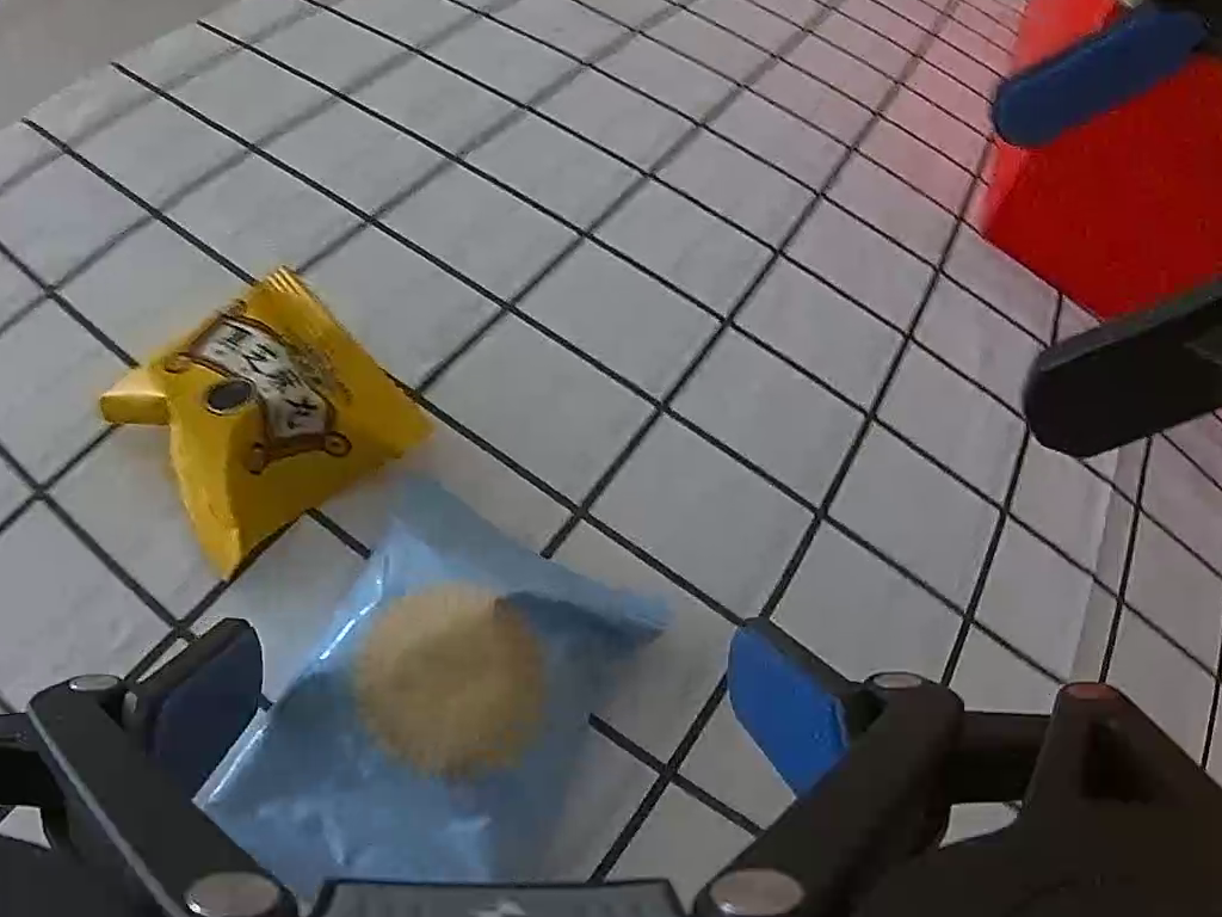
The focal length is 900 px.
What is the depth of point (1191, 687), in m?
0.19
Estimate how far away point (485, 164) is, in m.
0.26
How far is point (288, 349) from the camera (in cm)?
18.9
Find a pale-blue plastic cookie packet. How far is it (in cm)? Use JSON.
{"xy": [430, 718], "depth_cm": 15.1}
